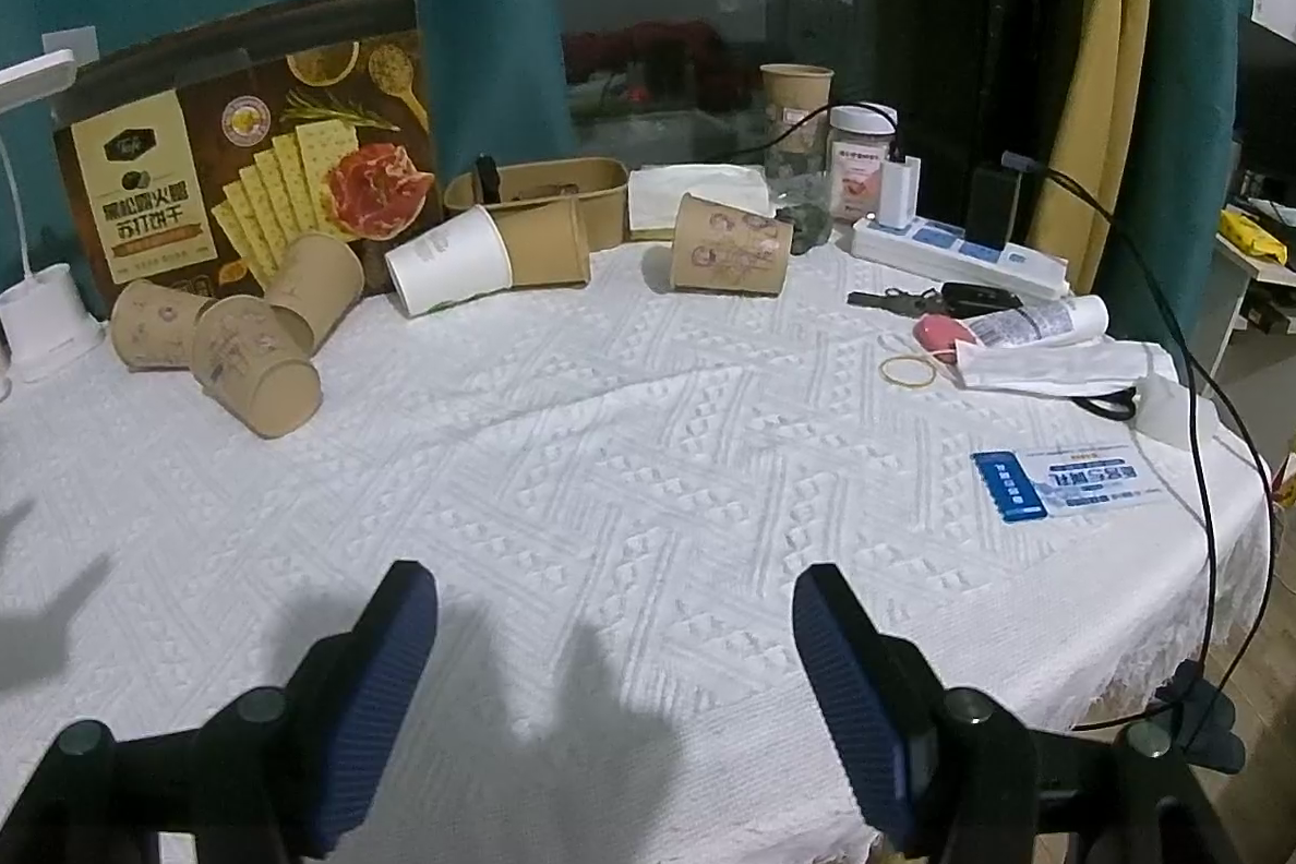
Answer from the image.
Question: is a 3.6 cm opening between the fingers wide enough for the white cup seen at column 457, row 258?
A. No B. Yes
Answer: A. No

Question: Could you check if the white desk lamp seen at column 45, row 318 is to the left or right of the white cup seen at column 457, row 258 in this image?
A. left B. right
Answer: A. left

